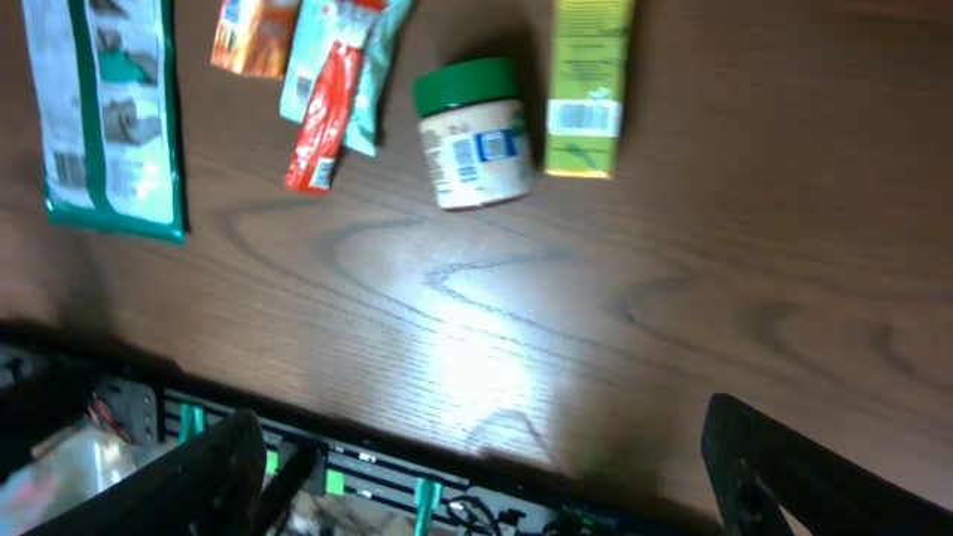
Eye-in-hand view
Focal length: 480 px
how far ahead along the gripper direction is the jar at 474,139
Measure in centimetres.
21.3 centimetres
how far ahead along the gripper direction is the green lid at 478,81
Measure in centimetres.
22.2 centimetres
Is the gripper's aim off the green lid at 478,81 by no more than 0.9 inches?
no
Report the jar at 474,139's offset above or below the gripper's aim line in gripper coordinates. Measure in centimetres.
up by 2.2 centimetres
